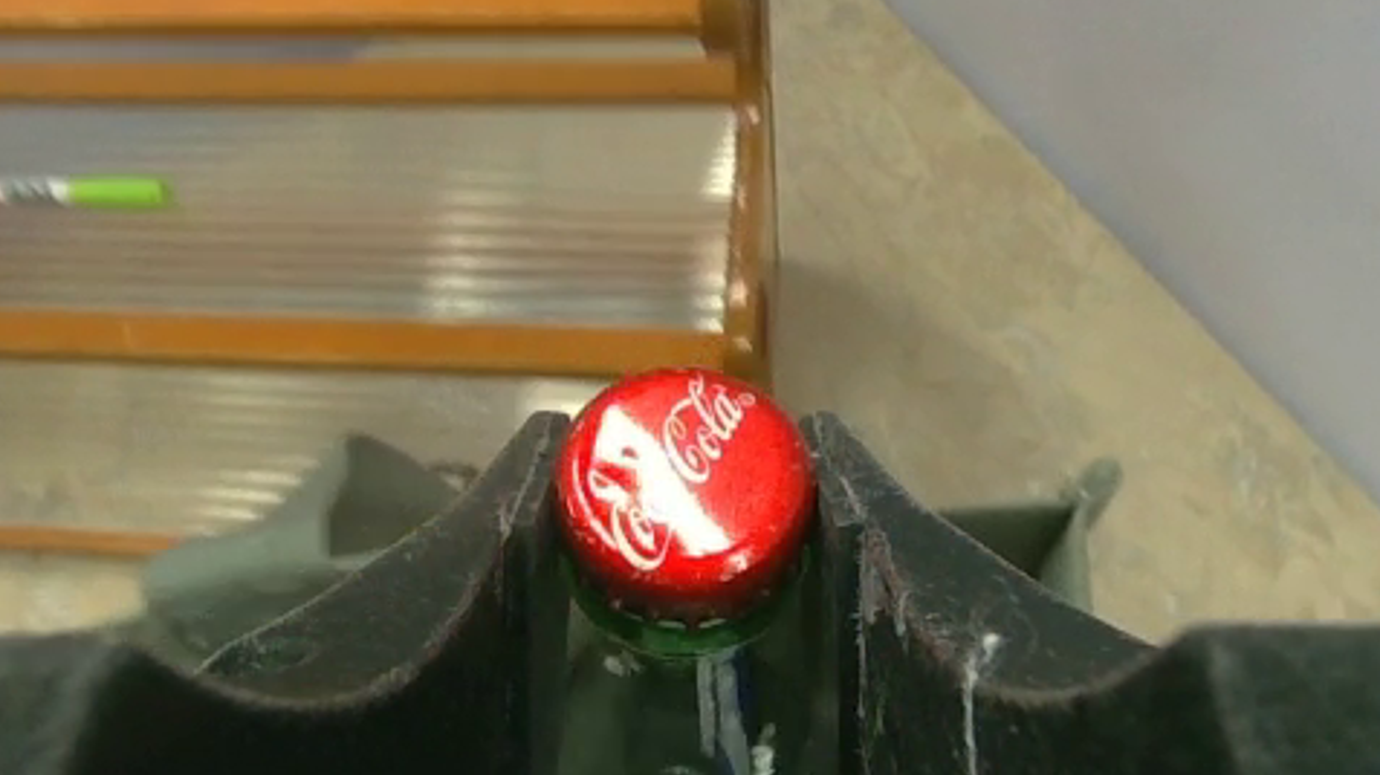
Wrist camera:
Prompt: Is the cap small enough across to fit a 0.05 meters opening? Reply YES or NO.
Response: YES.

